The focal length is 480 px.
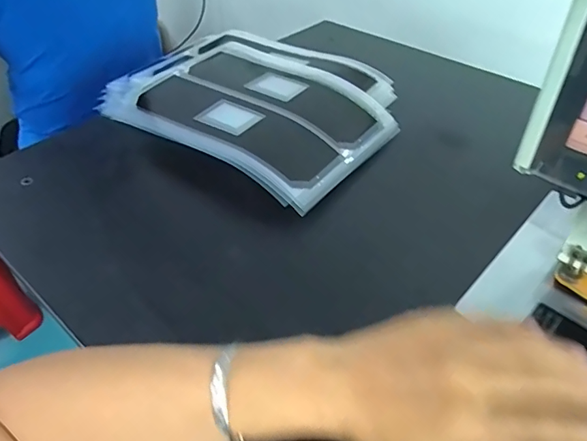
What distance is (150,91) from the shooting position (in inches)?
23.42

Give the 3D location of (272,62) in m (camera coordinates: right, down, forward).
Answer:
(-0.028, -0.213, 0.639)

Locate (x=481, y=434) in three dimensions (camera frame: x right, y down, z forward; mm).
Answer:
(102, 116, 258)

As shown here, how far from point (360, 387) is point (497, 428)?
0.076m

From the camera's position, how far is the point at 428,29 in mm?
2131

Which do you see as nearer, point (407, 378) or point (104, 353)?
point (407, 378)

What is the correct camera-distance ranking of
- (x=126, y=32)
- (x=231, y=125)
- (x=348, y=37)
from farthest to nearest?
(x=126, y=32) → (x=348, y=37) → (x=231, y=125)

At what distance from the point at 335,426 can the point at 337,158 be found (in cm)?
31.2

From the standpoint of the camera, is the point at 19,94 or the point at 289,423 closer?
the point at 289,423

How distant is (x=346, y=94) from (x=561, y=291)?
0.327m

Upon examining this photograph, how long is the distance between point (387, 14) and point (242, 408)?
2133 mm

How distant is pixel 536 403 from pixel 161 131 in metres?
0.485

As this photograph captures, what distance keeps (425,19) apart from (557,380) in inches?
87.34

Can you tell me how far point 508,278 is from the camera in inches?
16.97

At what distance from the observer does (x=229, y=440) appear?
0.299 m

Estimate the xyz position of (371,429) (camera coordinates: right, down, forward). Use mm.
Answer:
(45, 121, 276)

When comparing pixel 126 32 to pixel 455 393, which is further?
pixel 126 32

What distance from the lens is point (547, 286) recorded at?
424 mm

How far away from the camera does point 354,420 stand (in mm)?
279

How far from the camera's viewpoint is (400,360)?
0.275m

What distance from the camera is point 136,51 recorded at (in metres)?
0.934

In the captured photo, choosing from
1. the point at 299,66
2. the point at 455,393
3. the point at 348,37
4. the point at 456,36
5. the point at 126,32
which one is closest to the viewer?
the point at 455,393

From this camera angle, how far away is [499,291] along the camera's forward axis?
1.381ft
